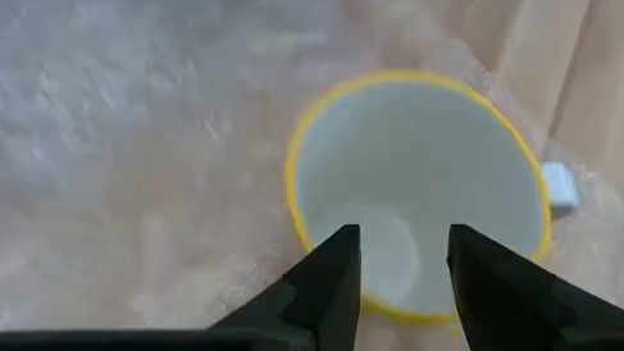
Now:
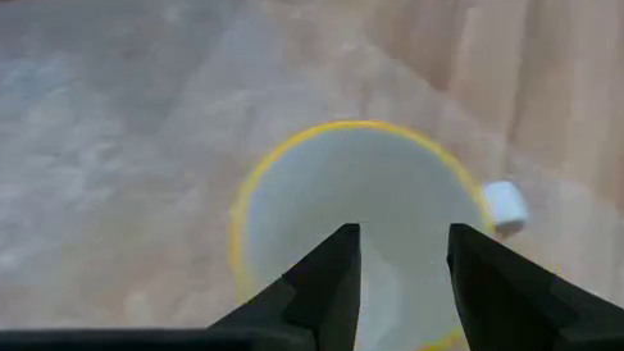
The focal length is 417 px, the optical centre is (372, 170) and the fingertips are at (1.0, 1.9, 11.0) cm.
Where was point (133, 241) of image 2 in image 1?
[168, 163]
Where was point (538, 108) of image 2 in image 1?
[583, 107]
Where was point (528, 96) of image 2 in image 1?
[572, 91]
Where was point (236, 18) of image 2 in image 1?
out of view
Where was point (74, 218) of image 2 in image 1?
[115, 129]
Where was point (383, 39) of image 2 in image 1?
[438, 9]
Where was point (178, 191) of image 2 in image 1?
[217, 121]
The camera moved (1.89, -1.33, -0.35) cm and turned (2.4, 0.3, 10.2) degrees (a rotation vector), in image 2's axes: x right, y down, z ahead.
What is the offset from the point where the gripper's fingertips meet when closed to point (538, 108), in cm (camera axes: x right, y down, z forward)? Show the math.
Same point in image 1: (583, 107)
Lens distortion: small
Without the rotation = (583, 107) rotated by (-2.4, -0.3, -10.2) degrees = (566, 89)
Shift in x = 566 - 538 = 28 px
Pixels from centre = 566 - 372 = 194 px
Depth = (focal length × move right - pixels from centre × move ahead) / shift = (417 × 1.89 - 194 × (-0.35)) / 28 = (788.13 - (-67.9)) / 28 = 856.03 / 28 = 30.6 cm
Right of the camera = (x - centre x) × depth / focal length = (538 - 372) × 30.6 / 417 = 12.2 cm
Down from the camera = (y - centre y) × depth / focal length = (108 - 170) × 30.6 / 417 = -4.5 cm
Offset = (right, down, depth) - fingertips = (12.2, -4.5, 30.6) - (1.0, 1.9, 11.0) = (11.2, -6.4, 19.6) cm
Would the fingertips close on that exact spot? no
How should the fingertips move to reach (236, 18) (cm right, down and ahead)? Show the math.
Same point in image 1: out of view, so can't triangulate
Estimated depth ≈ 30.6 cm
Right of the camera ≈ -10.1 cm
Down from the camera ≈ -11.3 cm
Offset = (right, down, depth) - fingertips = (-10.1, -11.3, 30.6) - (1.0, 1.9, 11.0) = (-11.1, -13.2, 19.6) cm
Would the fingertips close on that exact spot? no
